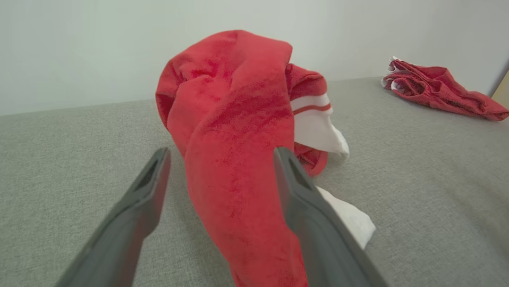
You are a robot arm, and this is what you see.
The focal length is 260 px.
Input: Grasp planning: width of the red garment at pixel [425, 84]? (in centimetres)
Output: About 5 centimetres.
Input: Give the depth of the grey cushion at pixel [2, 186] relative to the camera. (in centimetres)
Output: About 22 centimetres.
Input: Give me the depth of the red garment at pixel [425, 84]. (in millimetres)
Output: About 388 millimetres.
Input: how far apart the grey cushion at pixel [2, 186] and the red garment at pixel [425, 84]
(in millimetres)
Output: About 544 millimetres.
